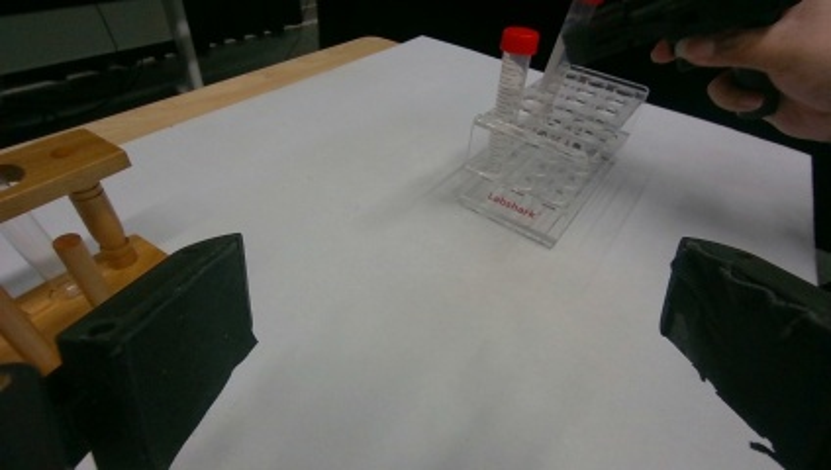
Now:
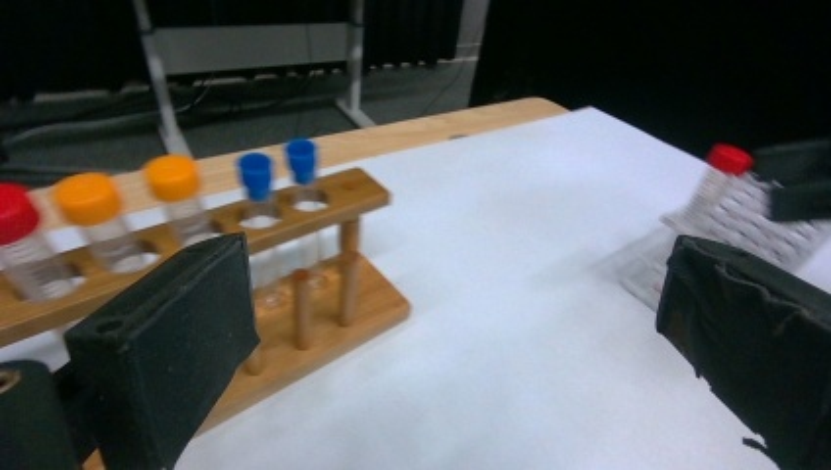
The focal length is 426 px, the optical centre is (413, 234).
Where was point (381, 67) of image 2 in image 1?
[222, 44]
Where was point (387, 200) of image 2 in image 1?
[127, 161]
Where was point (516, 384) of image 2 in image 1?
[348, 338]
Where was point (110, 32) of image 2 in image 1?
out of view
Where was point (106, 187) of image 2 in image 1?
out of view
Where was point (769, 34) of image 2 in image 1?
out of view
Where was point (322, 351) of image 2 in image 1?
hidden
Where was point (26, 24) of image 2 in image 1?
out of view
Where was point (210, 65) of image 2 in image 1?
out of view
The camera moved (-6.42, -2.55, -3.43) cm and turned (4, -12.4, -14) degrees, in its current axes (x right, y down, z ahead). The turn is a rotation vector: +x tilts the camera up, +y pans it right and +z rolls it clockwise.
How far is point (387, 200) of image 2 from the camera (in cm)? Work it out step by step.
In image 1: (127, 161)
Lens distortion: small
With the camera's turn undone = (127, 161) rotated by (-4, 12.4, 14) degrees = (266, 148)
Disparity in x = 266 - 387 = -121 px
Pixels from centre = 266 - 413 = -147 px
Depth = (focal length * move right - pixels from centre * move ahead) / disparity = (426 * (-6.42) - (-147) * (-3.43)) / (-121) = (-2734.92 - 504.21) / (-121) = -3239.13 / (-121) = 26.8 cm
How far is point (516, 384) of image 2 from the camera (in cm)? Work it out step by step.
In image 1: (348, 338)
Lens distortion: small
With the camera's turn undone = (348, 338) rotated by (-4, 12.4, 14) degrees = (413, 360)
Disparity in x = 413 - 516 = -103 px
Pixels from centre = 413 - 413 = 0 px
Depth = (focal length * move right - pixels from centre * move ahead) / disparity = (426 * (-6.42) - 0 * (-3.43)) / (-103) = (-2734.92 - 0) / (-103) = -2734.92 / (-103) = 26.6 cm
